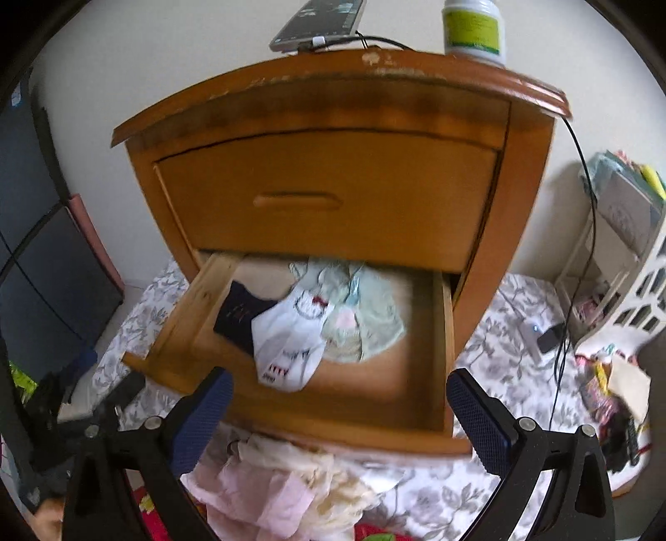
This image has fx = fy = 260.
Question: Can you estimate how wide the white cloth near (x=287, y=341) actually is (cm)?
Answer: Around 10.3 cm

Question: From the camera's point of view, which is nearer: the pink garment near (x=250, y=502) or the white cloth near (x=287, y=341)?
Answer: The pink garment

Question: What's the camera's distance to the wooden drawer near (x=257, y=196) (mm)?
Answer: Around 258 mm

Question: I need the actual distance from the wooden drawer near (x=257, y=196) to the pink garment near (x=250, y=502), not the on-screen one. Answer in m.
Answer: Around 0.327 m

